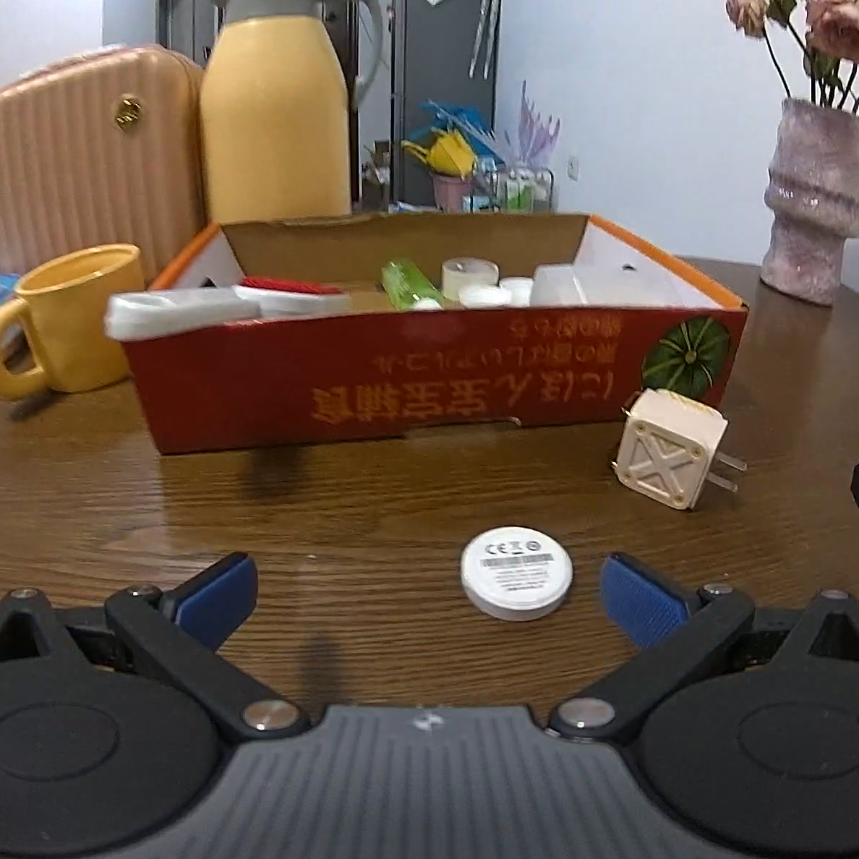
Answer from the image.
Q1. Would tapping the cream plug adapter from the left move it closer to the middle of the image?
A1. no

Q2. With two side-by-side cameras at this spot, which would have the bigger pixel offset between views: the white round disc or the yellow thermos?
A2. the white round disc

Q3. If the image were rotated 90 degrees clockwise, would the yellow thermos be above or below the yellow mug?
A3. below

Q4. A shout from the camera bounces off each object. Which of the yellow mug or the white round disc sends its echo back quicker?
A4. the white round disc

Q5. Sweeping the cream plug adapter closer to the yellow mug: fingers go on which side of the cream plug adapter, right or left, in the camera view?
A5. right

